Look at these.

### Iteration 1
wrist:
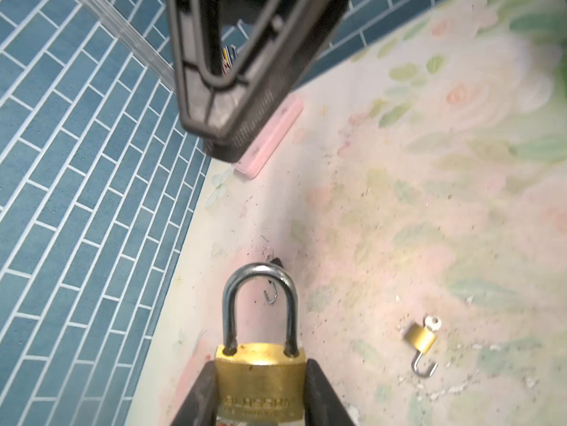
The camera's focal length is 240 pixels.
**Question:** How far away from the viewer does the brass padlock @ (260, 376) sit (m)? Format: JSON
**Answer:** {"value_m": 0.083}

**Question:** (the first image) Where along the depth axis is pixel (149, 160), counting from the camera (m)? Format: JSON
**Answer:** {"value_m": 0.618}

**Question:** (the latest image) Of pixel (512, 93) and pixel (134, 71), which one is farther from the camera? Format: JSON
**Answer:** {"value": "pixel (134, 71)"}


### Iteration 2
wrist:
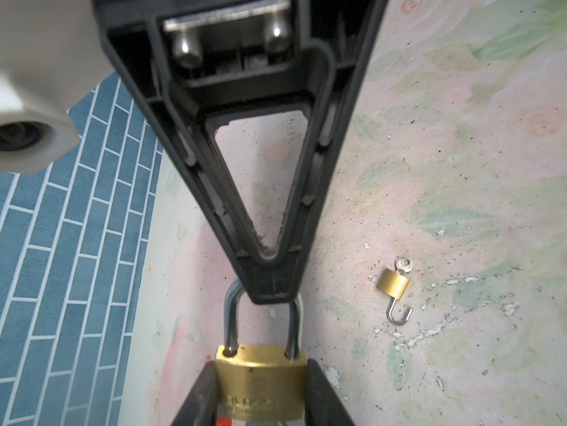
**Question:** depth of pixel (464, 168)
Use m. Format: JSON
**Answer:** {"value_m": 0.230}

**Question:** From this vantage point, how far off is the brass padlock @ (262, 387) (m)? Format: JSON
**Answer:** {"value_m": 0.081}

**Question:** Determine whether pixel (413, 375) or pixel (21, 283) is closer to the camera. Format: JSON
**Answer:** {"value": "pixel (413, 375)"}

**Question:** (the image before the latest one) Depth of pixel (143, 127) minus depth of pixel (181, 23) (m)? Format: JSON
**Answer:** {"value_m": 0.556}

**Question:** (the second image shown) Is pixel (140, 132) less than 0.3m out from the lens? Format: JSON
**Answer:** {"value": false}

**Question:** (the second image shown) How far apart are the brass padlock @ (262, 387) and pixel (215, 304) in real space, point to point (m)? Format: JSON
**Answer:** {"value_m": 0.308}

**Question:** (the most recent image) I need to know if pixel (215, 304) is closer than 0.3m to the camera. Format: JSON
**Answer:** {"value": false}

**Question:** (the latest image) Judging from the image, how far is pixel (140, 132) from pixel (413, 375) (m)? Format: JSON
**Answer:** {"value_m": 0.752}

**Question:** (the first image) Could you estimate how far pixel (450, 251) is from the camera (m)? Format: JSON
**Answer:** {"value_m": 0.277}

